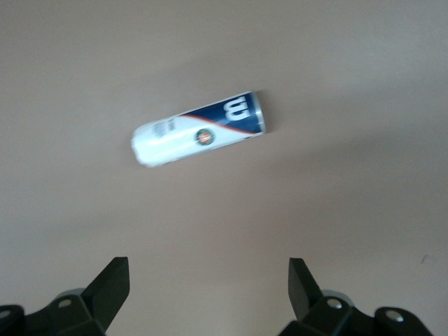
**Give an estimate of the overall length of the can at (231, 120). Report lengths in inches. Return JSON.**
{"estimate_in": 8.4}

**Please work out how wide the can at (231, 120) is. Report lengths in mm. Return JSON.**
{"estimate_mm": 67}

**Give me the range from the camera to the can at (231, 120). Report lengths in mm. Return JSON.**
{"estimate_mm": 413}

